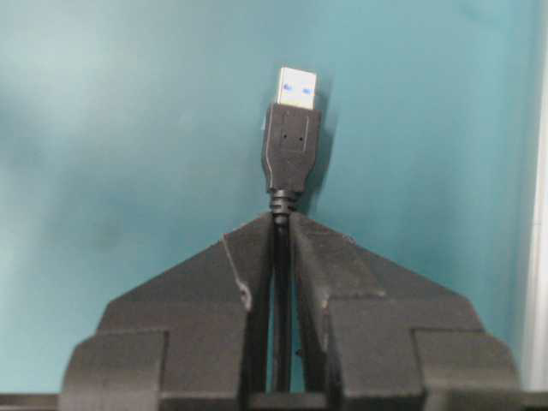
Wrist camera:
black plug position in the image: (291, 145)
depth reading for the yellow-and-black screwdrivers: not in view
